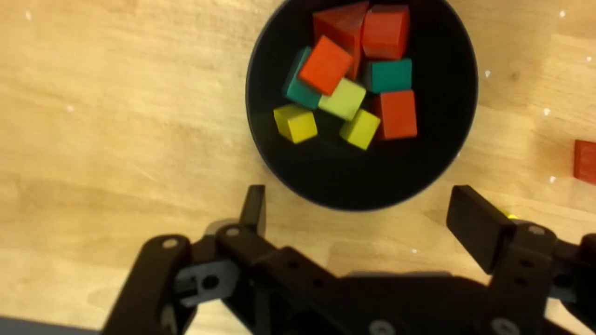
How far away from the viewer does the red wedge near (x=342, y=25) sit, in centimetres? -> Around 25.3 centimetres.
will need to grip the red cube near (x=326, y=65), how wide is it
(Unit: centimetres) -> Around 2.9 centimetres.
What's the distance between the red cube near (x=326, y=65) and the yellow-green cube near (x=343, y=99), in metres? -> Around 0.036 metres.
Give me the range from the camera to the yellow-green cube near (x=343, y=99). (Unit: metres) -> Around 0.274 metres.
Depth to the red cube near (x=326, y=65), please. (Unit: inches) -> Around 9.8 inches.
